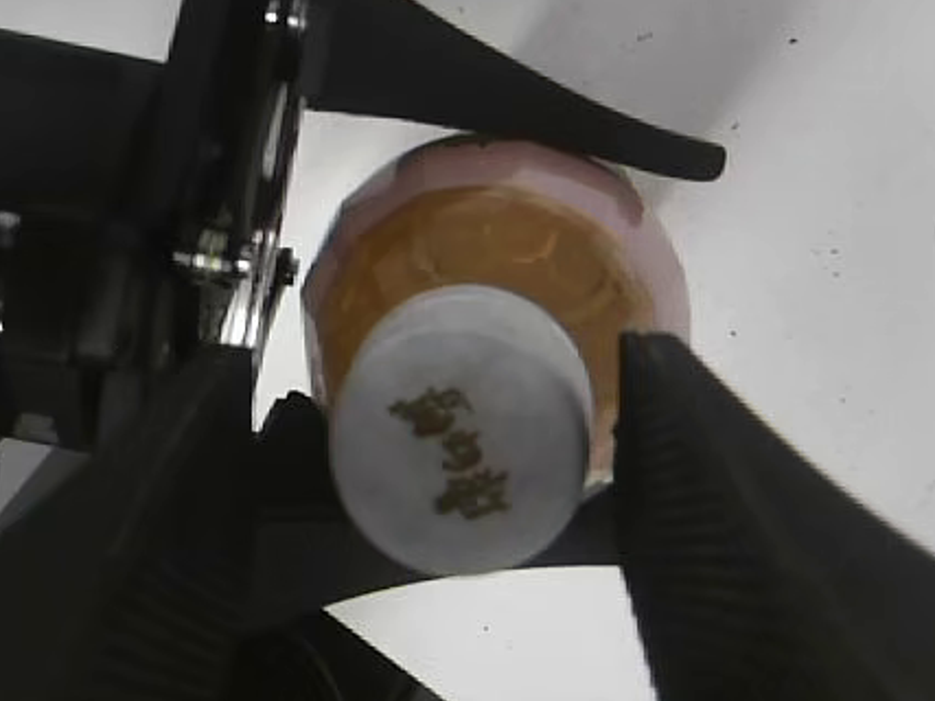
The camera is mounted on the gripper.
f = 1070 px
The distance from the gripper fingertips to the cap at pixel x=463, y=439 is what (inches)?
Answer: 0.6 inches.
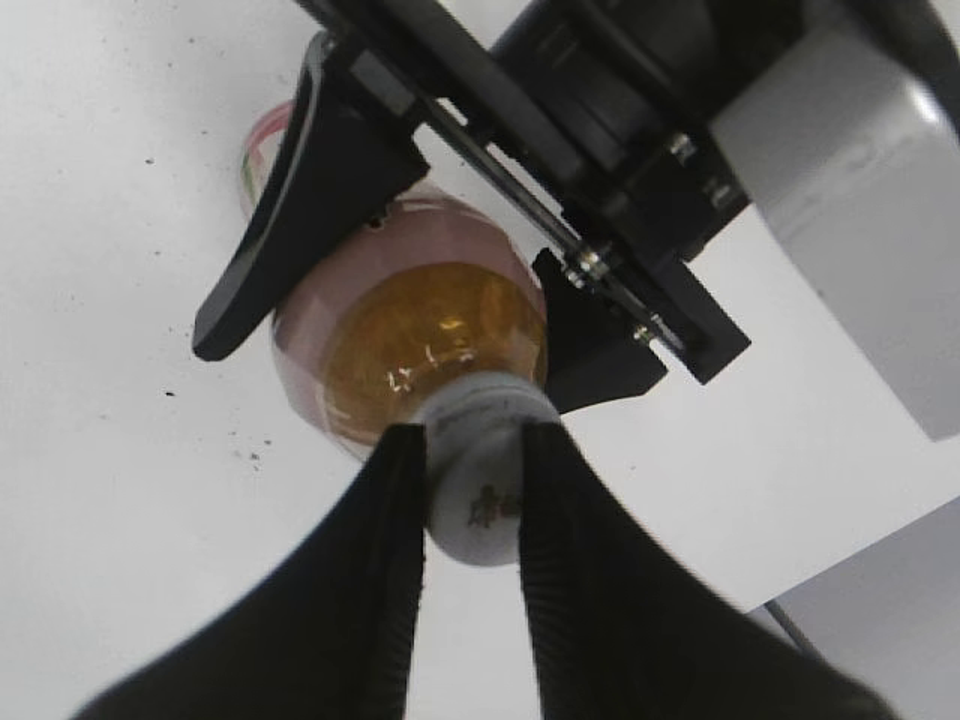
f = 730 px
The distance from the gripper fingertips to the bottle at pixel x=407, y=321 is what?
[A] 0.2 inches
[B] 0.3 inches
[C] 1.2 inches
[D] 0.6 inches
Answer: C
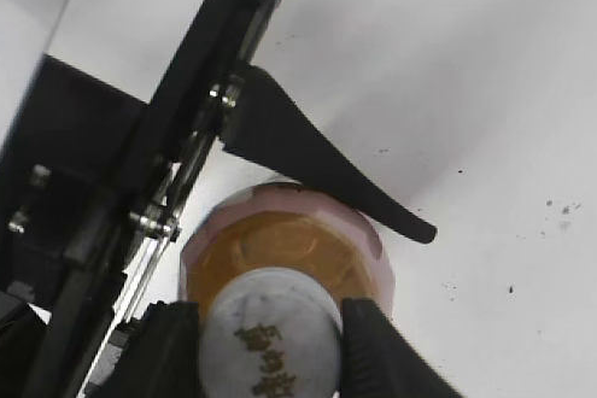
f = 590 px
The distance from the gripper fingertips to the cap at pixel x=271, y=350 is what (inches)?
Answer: 0.5 inches.
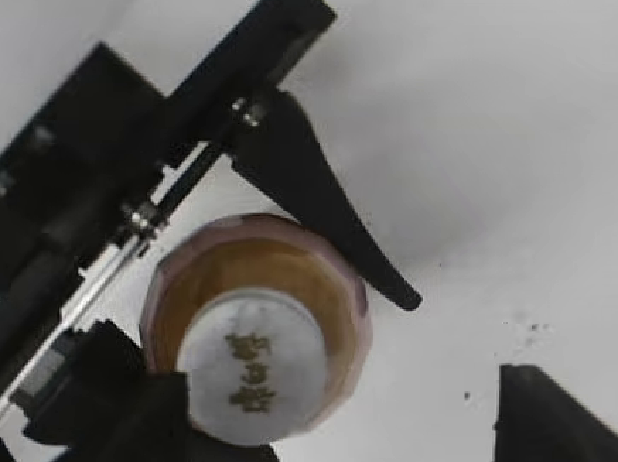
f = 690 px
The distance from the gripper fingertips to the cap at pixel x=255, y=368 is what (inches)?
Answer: 0.7 inches.
